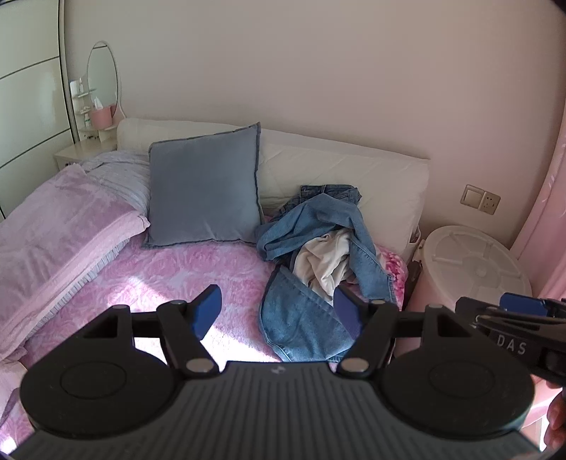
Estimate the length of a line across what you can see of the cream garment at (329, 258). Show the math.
True size ≈ 17.6 cm
Edges: (308, 286), (351, 230)
Apparent size = √((351 - 308)² + (286 - 230)²) = 71 px
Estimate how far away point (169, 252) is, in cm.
79.7
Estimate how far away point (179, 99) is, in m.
1.086
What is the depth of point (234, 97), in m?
0.986
